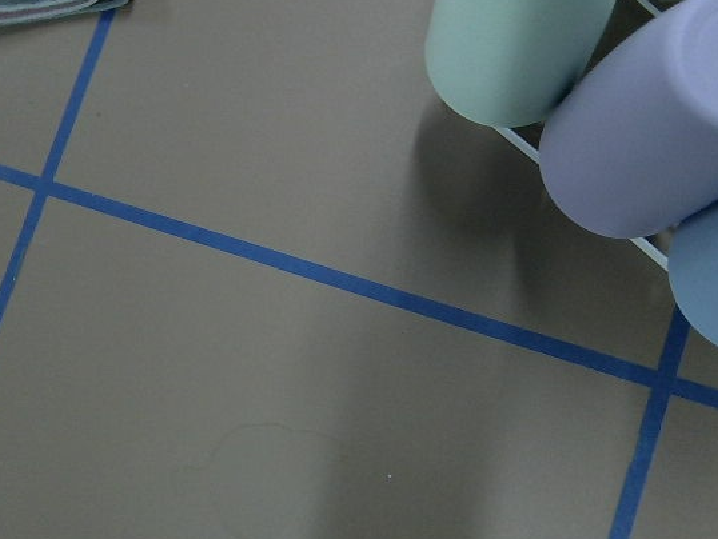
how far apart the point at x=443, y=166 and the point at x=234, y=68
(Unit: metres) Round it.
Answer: 0.15 m
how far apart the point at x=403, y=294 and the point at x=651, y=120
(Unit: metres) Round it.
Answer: 0.18 m
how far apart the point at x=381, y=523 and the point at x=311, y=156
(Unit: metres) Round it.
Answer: 0.22 m
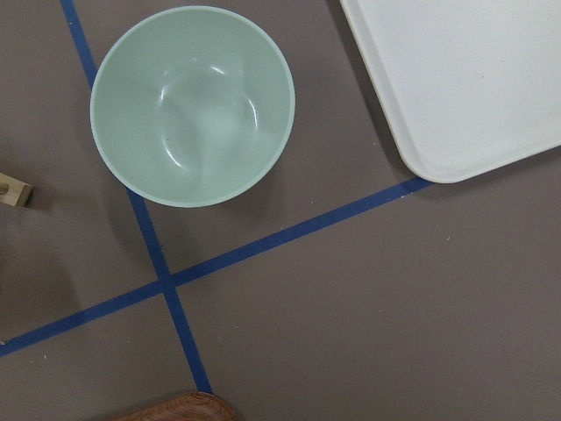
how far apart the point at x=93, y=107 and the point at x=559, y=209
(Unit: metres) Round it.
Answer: 0.34 m
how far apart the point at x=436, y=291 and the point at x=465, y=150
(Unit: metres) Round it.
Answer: 0.11 m
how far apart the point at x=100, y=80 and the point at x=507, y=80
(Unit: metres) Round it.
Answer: 0.29 m
